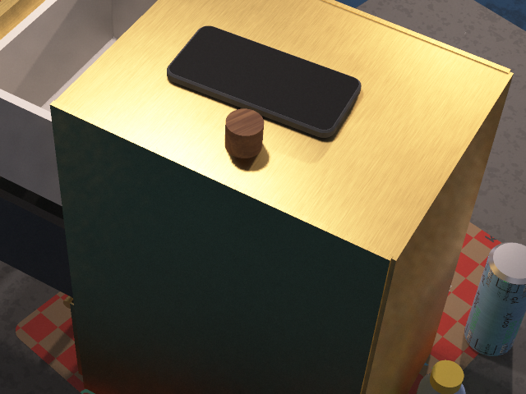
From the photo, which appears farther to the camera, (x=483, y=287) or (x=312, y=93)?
(x=483, y=287)

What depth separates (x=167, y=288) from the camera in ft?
3.07

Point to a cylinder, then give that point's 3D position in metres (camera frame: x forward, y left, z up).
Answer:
(244, 133), at (0.805, 0.013, 0.045)

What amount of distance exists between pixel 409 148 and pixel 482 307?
36.1 centimetres

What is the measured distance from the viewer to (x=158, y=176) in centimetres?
83.7

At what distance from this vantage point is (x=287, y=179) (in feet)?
2.66

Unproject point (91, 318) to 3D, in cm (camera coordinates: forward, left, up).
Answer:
(103.7, 15.7, -11.1)

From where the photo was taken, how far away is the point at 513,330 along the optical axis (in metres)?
1.16

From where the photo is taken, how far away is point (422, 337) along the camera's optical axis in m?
1.08

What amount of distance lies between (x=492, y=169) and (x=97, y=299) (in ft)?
1.90

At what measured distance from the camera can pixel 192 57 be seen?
878mm

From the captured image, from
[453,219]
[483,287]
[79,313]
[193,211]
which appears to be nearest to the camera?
[193,211]

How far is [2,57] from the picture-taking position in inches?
36.86

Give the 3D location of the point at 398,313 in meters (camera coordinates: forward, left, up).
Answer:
(0.872, -0.104, -0.090)

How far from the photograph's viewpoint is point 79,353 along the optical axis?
1116 millimetres

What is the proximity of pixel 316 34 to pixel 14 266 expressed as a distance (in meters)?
0.37

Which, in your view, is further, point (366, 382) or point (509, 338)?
point (509, 338)

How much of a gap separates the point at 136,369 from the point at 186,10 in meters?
0.35
